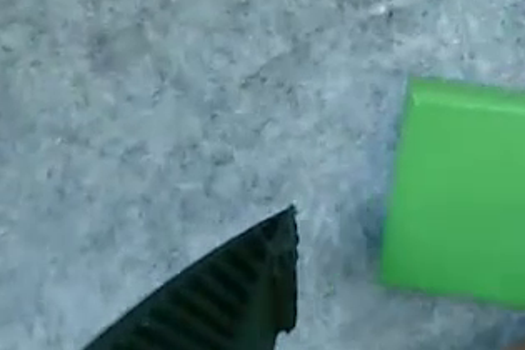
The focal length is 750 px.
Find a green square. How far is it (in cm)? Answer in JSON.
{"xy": [502, 195], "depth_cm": 12.2}
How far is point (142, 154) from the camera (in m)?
0.135
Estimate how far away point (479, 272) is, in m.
0.126
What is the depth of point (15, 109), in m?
0.135
